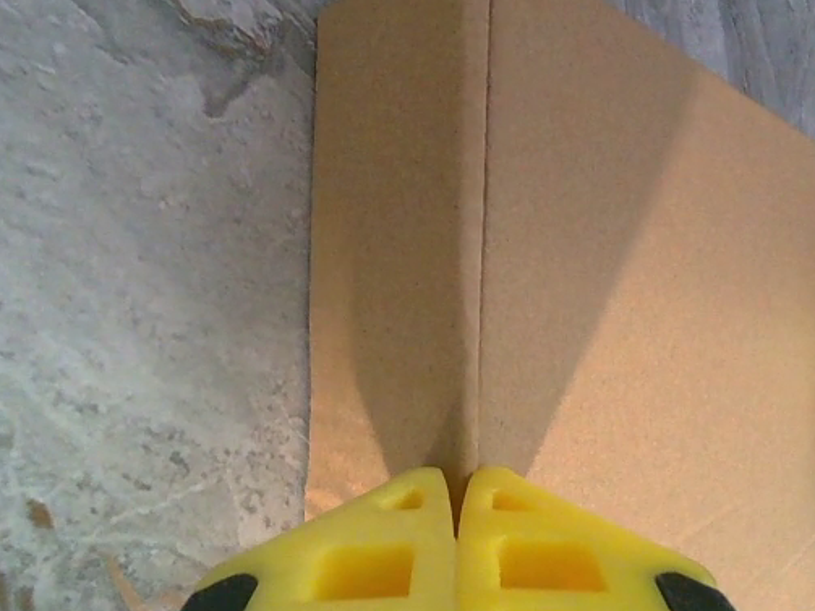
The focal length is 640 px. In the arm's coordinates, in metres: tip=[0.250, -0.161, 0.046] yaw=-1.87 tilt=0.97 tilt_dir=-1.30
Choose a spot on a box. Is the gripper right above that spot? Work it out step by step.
Box: at (629, 286)
Spot straight below the gripper: (337, 475)
Gap right in the image ≈ 0.042 m
Gap up in the image ≈ 0.032 m
Image right, in the arm's axes = (cos(yaw), sin(yaw)) = (cos(-1.87), sin(-1.87)) = (-0.295, -0.956)
Image up, in the arm's axes = (-sin(yaw), cos(yaw)) = (0.956, -0.295)
Move = gap right × image right + gap up × image up = 0.042 × (-0.295, -0.956) + 0.032 × (0.956, -0.295) = (0.018, -0.050) m
Goal = tip + move = (0.250, -0.161) + (0.018, -0.050) = (0.268, -0.211) m
Length of the move = √(0.018² + (-0.050)²) = 0.053 m
Lined up (within 0.02 m)? 0.053 ≥ 0.02, so no
